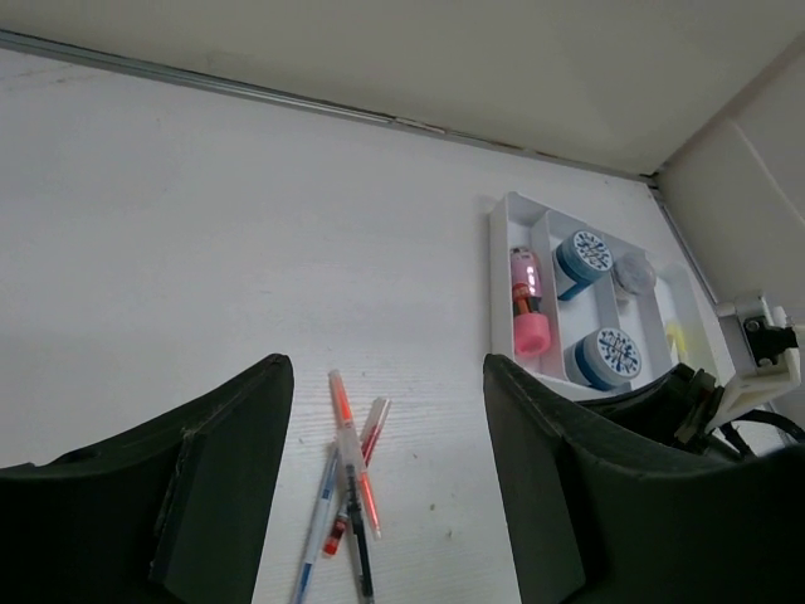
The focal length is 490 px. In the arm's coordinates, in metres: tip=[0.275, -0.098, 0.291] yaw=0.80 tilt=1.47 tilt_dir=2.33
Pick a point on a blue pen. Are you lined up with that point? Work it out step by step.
Blue pen: at (328, 483)
Where the gripper would land, going straight down: (256, 518)
Gap right in the picture ≈ 0.053 m
Gap up in the picture ≈ 0.029 m
Picture right, in the arm's axes = (cos(yaw), sin(yaw)) = (cos(0.80), sin(0.80)) = (0.697, 0.717)
Picture up, in the arm's axes = (-sin(yaw), cos(yaw)) = (-0.717, 0.697)
Move = gap right × picture right + gap up × picture up = 0.053 × (0.697, 0.717) + 0.029 × (-0.717, 0.697) = (0.016, 0.058) m
New position = tip + move = (0.275, -0.098) + (0.016, 0.058) = (0.291, -0.040) m
Distance to move = √(0.016² + 0.058²) = 0.060 m
Lined up (within 0.02 m)? 0.060 ≥ 0.02, so no
